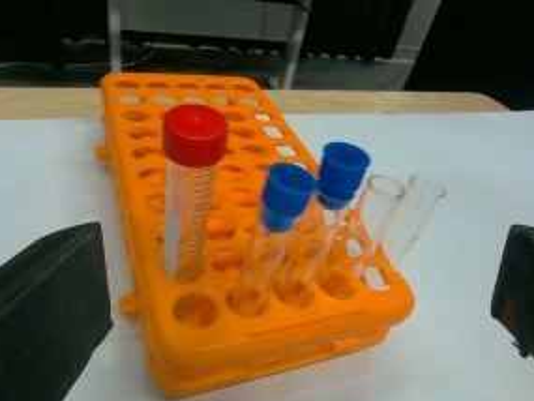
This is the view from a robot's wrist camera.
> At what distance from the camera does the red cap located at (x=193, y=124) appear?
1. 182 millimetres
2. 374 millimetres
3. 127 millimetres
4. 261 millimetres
3
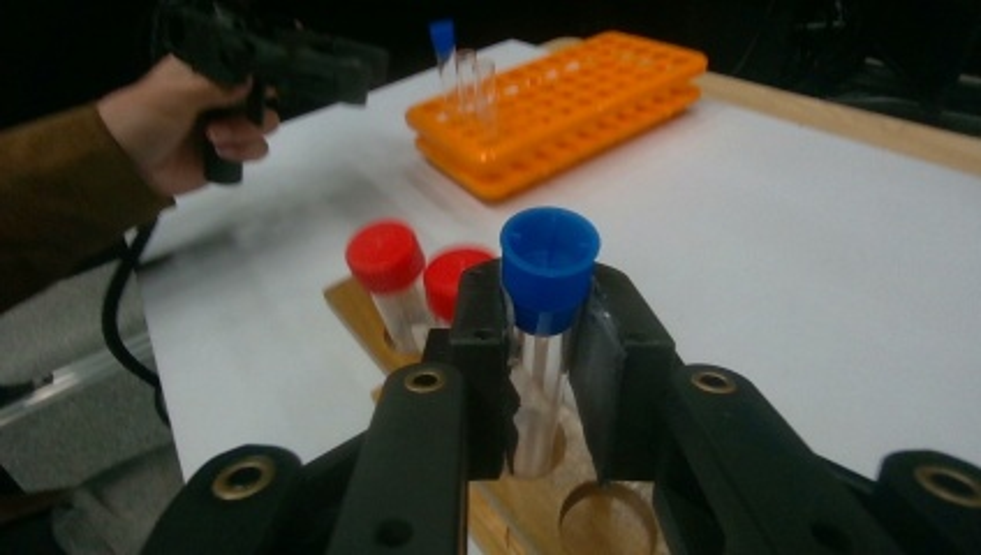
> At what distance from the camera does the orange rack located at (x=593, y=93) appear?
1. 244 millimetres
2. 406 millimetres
2
